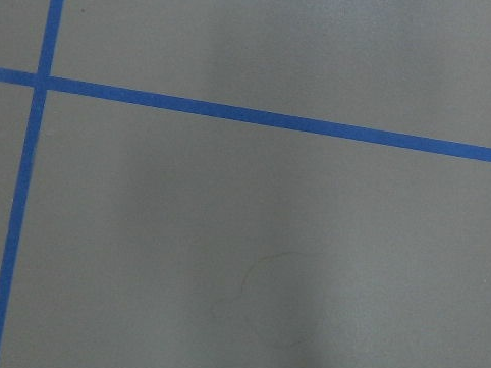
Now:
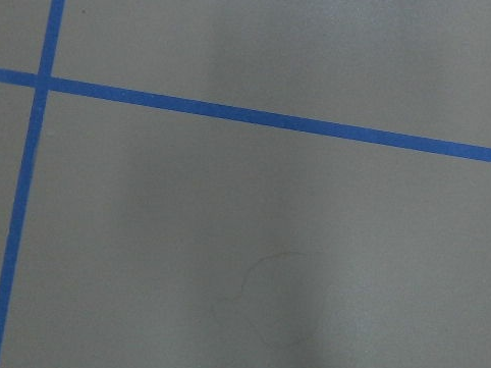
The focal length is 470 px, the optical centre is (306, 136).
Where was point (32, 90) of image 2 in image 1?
[31, 89]
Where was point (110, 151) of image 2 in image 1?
[109, 151]
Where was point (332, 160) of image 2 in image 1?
[332, 160]
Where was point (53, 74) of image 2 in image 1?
[52, 74]
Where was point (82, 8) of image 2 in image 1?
[80, 7]
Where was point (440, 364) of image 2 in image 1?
[440, 364]
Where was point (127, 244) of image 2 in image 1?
[127, 244]
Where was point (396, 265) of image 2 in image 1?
[396, 265]
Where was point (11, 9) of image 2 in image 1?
[10, 8]
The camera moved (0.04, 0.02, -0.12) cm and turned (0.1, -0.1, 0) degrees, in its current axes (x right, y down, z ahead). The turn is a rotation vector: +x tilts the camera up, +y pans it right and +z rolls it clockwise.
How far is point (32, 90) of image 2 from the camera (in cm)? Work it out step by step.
Same point in image 1: (31, 89)
Lens distortion: small
Without the rotation = (31, 89) rotated by (-0.1, 0.1, 0) degrees = (32, 90)
Disparity in x = 32 − 32 = 0 px, too small to triangulate
Estimated depth ≈ 35.2 cm
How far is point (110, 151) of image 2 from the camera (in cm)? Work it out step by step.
Same point in image 1: (109, 151)
Lens distortion: small
Without the rotation = (109, 151) rotated by (-0.1, 0.1, 0) degrees = (110, 152)
Disparity in y = 152 − 151 = 1 px, too small to triangulate
Estimated depth ≈ 35.2 cm
